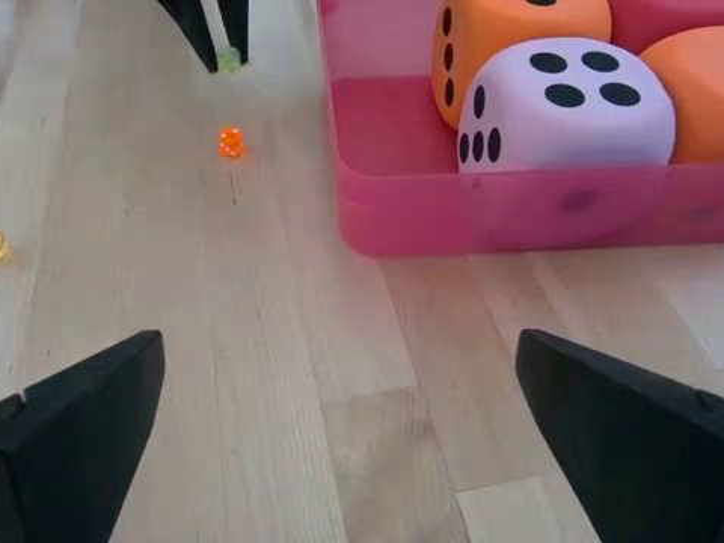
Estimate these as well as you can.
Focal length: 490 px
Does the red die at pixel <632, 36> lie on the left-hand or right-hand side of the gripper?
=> Should be right.
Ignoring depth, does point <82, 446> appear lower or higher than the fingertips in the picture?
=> Point <82, 446> is lower in the picture.
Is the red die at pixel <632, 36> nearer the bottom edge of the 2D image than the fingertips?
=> No.
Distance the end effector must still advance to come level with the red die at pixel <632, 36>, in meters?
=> 0.204 m more.
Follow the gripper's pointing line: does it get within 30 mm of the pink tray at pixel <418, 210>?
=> no
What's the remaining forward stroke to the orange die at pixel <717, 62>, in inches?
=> Still 6.4 in.
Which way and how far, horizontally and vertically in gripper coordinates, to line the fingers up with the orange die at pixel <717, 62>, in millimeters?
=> The sideways and vertical offset from the gripper's axis to the orange die at pixel <717, 62> is 192 mm to the right and 68 mm up.
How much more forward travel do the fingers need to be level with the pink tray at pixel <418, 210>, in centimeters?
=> 13.7 cm along the approach axis.
